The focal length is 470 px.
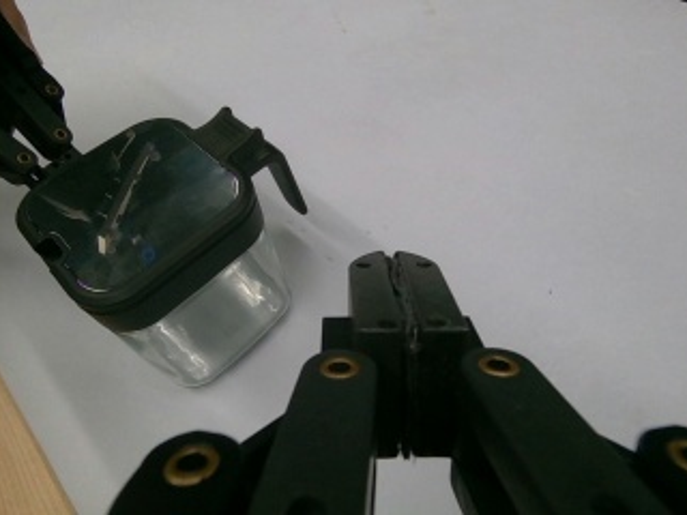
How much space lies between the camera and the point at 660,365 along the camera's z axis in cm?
21.1

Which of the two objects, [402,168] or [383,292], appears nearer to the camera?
[383,292]

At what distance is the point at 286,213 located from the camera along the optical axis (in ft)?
0.906

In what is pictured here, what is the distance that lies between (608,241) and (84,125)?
35.1 cm

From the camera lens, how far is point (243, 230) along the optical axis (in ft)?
0.576

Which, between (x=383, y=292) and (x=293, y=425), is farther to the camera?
(x=383, y=292)

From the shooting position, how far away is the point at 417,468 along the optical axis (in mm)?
197

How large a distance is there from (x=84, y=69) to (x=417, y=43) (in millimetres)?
264

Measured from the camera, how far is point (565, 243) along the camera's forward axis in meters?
0.250

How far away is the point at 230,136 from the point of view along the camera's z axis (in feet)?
0.631

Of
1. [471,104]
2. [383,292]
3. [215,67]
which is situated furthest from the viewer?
[215,67]

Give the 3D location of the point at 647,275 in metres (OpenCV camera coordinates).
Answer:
(0.156, 0.009, 0.236)

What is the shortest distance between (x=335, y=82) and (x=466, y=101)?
94 mm

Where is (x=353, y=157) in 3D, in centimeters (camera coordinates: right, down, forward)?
(0.6, -6.3, 29.6)

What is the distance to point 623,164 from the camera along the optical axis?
0.908 ft

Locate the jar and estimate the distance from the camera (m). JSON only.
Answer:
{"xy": [164, 280], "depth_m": 0.160}

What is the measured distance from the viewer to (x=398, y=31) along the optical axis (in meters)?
0.365

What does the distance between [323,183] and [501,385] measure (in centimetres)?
23.2
